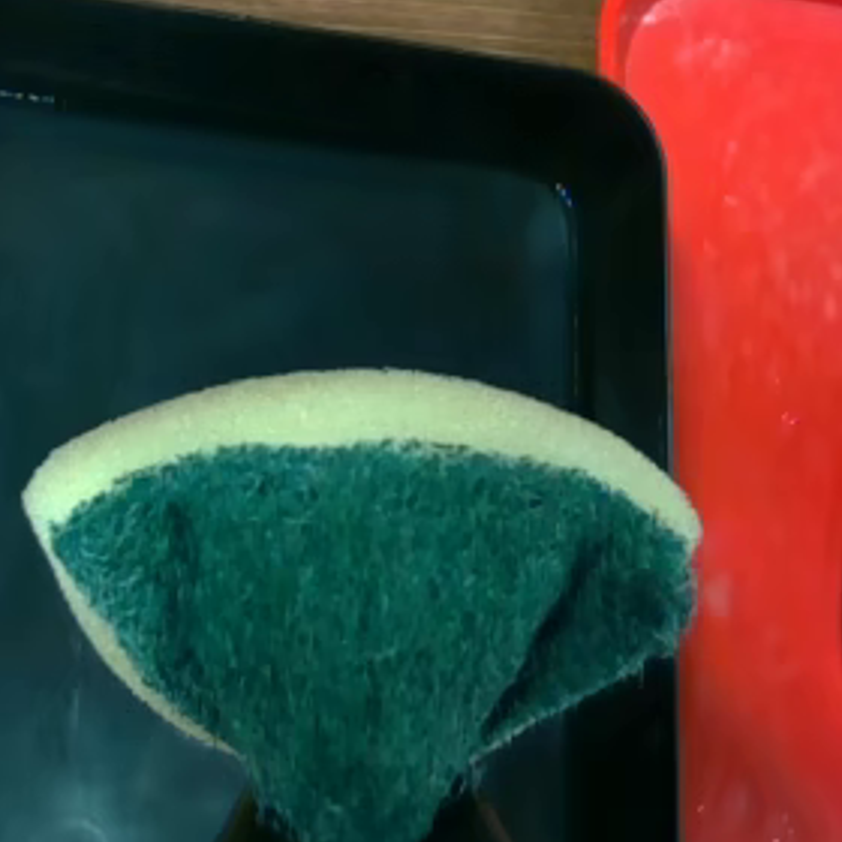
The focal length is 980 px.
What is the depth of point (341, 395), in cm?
7.5
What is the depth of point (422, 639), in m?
0.07
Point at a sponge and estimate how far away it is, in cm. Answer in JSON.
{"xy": [371, 554], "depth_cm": 7.4}
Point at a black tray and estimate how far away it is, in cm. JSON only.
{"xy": [163, 205], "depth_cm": 24.9}
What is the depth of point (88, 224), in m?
0.24
